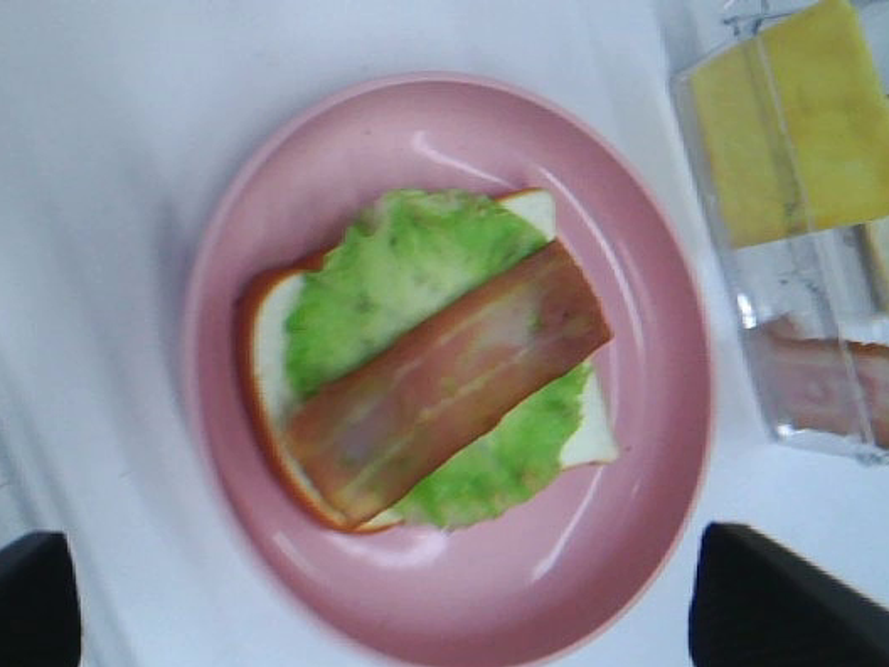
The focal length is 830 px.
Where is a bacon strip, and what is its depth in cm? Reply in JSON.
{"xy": [377, 428], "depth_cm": 26.8}
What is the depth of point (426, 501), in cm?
28.3
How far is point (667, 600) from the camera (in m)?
0.359
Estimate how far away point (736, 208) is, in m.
0.360
